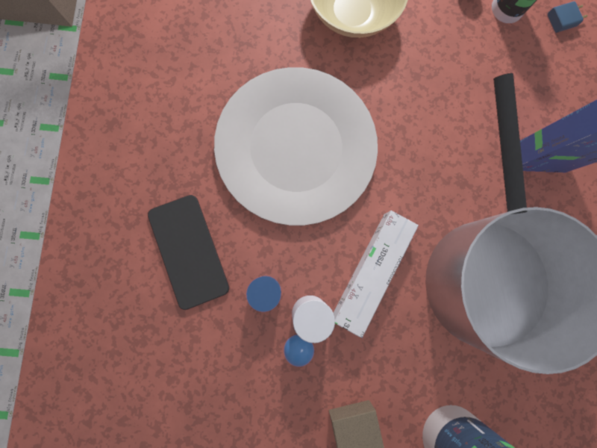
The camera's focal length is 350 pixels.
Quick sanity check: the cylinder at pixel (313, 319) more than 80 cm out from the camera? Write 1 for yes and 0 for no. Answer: 0
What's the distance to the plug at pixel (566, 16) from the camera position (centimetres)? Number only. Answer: 57.8
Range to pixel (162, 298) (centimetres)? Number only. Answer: 51.5
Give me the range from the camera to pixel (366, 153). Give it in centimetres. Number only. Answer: 54.1
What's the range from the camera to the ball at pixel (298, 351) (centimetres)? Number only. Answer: 47.2
